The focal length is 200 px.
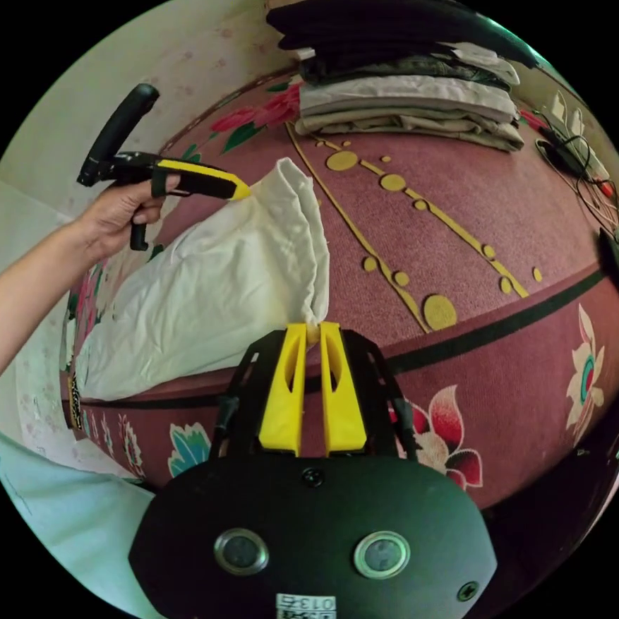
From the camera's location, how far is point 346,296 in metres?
0.218

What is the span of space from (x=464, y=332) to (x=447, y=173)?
0.230 metres

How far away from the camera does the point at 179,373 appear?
10.44 inches

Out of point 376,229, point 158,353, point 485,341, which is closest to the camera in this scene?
point 485,341

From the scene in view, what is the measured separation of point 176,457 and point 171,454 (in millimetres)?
16

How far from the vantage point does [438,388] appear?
0.527 ft

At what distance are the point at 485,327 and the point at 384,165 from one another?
264 millimetres

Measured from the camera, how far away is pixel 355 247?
0.754ft

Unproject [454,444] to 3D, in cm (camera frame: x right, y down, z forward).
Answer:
(14.9, 13.4, 13.9)

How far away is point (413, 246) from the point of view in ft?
0.671

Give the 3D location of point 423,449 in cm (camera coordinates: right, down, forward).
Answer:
(11.6, 14.0, 14.9)

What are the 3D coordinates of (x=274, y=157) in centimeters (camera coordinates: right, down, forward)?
(-7.3, -32.3, 35.4)

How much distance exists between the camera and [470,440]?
134 mm

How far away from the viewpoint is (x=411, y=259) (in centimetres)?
20.2

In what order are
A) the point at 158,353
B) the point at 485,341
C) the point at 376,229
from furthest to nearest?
the point at 158,353 → the point at 376,229 → the point at 485,341

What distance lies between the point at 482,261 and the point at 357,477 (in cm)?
24.6

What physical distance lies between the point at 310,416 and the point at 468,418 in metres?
0.170

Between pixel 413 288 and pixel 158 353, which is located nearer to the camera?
pixel 413 288

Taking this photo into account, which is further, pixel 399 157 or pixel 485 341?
pixel 399 157

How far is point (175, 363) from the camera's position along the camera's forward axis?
271mm

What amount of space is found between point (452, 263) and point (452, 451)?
0.201 m

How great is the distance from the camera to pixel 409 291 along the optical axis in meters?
0.195

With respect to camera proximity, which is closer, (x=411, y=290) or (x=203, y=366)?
(x=411, y=290)
